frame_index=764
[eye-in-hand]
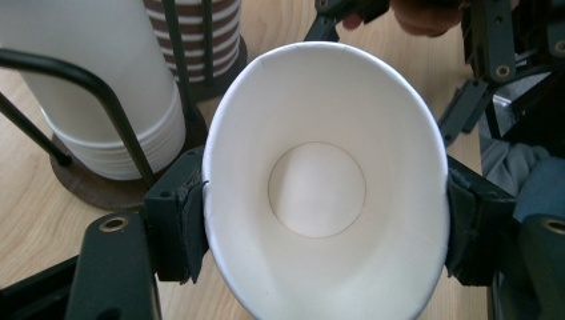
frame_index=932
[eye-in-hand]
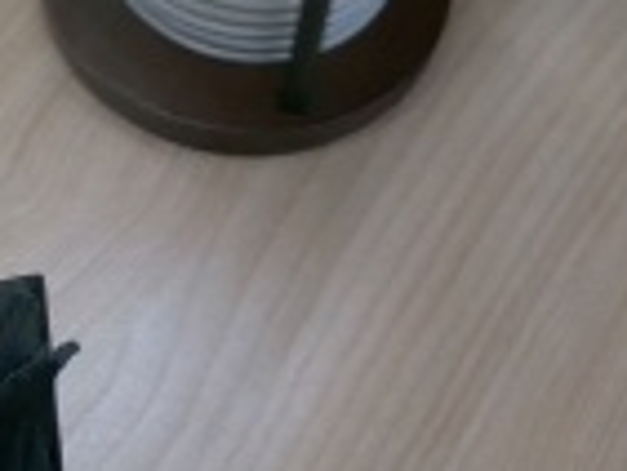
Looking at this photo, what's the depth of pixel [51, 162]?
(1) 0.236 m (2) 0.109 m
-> 1
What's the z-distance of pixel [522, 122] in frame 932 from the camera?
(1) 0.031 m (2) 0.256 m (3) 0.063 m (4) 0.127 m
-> 2
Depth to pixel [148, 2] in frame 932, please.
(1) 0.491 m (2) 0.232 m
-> 2
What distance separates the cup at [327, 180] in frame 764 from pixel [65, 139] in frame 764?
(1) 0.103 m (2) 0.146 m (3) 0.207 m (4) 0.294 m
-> 2
